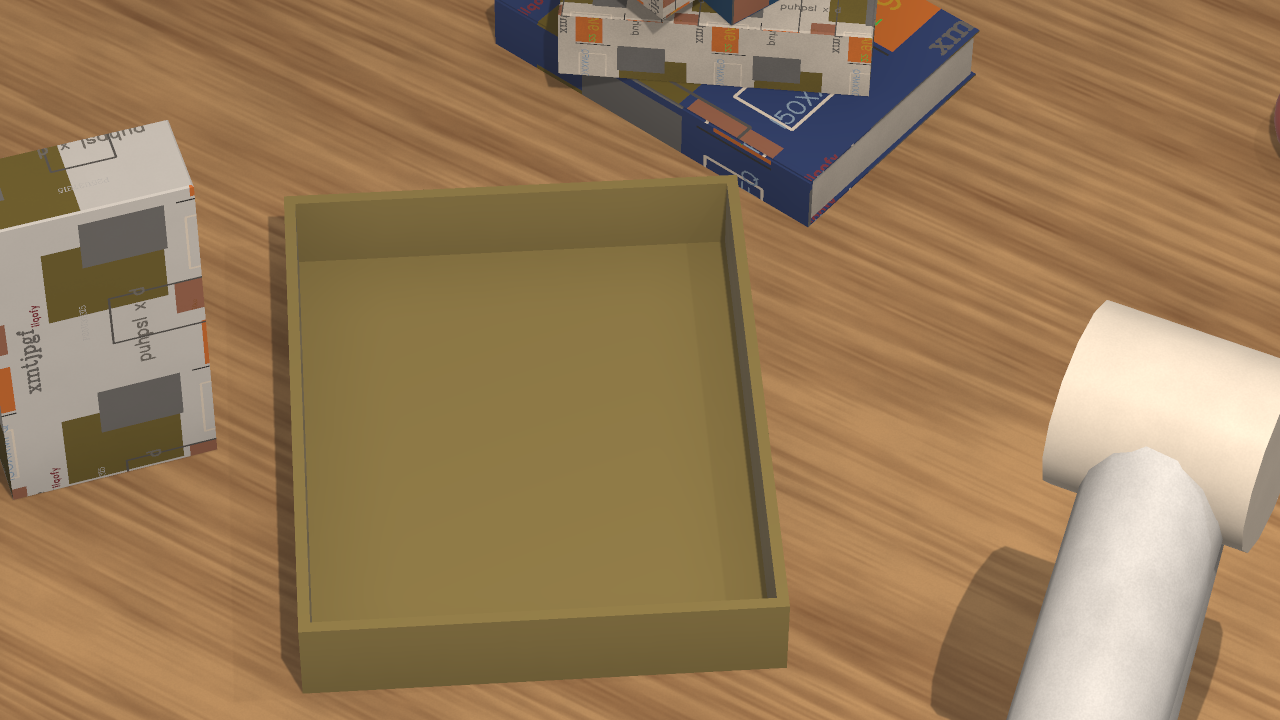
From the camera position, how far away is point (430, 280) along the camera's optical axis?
6.969 ft

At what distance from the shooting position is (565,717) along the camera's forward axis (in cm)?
196.3

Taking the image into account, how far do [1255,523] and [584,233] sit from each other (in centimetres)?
56.7

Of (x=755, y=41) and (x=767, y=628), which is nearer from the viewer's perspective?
(x=767, y=628)

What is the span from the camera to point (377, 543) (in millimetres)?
2021

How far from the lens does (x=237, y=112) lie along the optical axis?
219.9 centimetres

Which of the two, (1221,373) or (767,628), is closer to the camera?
(1221,373)

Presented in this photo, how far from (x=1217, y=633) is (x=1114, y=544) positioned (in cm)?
41.3

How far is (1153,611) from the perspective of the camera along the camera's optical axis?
1.587 m

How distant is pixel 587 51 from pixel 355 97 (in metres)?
0.119

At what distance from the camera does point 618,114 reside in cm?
219.9

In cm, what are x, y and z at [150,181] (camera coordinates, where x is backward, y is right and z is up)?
(-193.6, -20.2, 7.4)

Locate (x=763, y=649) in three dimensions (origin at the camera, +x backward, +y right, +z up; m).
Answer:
(-1.971, 0.052, -0.122)

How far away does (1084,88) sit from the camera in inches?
87.18

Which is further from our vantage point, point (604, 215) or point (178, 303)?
point (604, 215)

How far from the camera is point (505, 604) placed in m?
1.999

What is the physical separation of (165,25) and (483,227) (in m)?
0.217

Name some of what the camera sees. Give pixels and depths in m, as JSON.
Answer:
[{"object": "tray", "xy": [529, 436], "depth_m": 2.062}]
